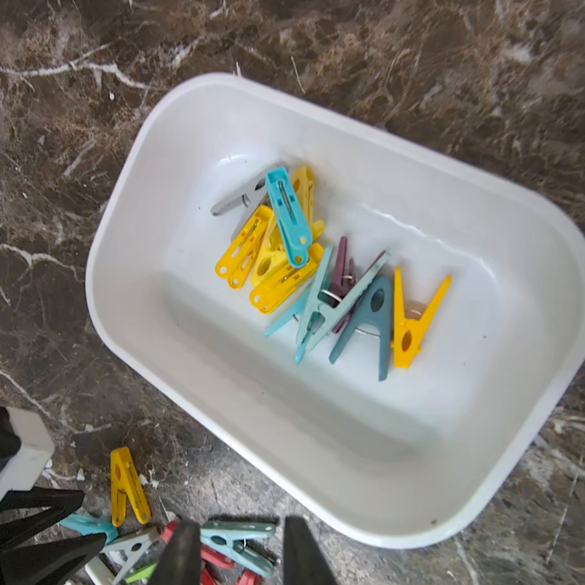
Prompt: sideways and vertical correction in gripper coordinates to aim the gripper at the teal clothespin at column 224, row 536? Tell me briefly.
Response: Move 1.2 cm left and 14.7 cm down.

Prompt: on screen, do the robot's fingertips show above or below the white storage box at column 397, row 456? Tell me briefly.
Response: The robot's fingertips appear below the white storage box at column 397, row 456 in the photo.

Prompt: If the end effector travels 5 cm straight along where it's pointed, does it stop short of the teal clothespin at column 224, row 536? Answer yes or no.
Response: yes

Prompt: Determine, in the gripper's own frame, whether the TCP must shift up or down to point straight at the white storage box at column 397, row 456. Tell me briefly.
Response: Move the gripper down.

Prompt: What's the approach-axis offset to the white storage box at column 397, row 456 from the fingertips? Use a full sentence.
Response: Along where the gripper points, the separation between its tips and the white storage box is 10.6 cm.

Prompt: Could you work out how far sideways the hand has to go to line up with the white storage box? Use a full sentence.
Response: In the left-right direction, the white storage box is displaced from the claw by 9.4 cm right.

